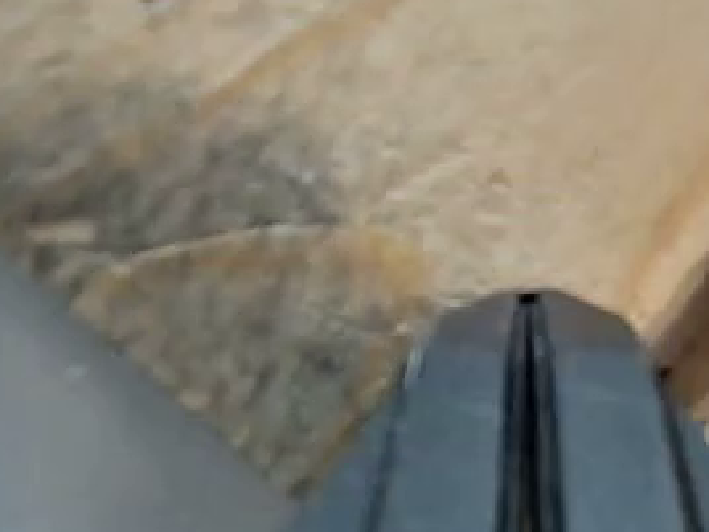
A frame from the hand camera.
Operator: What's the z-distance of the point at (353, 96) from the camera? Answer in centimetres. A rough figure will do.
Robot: 11 centimetres
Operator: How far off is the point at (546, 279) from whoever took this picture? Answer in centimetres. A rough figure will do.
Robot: 10 centimetres
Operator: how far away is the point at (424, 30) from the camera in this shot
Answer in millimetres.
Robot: 110 millimetres
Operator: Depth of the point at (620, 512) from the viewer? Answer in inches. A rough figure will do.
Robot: 2 inches
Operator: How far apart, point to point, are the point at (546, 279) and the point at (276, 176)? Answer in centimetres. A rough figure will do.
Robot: 4 centimetres
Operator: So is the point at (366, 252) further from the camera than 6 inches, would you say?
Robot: nope
